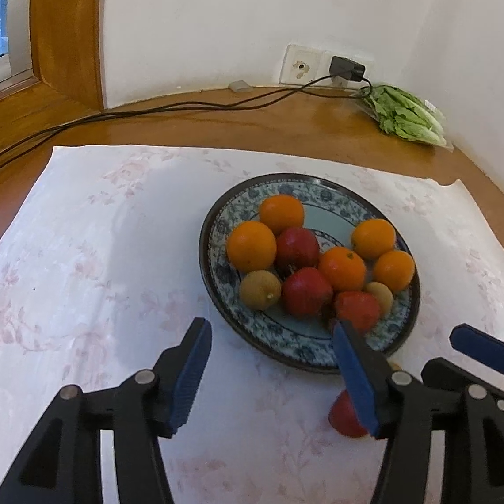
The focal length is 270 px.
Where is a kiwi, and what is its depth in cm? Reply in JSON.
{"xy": [261, 288], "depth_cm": 16.0}
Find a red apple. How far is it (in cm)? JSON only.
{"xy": [307, 291], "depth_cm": 16.1}
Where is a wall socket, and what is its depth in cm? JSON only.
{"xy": [303, 65], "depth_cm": 45.1}
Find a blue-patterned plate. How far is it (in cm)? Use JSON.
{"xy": [334, 211], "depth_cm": 24.6}
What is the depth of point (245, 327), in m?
0.155
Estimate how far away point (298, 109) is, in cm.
41.3
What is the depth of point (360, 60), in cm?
50.6
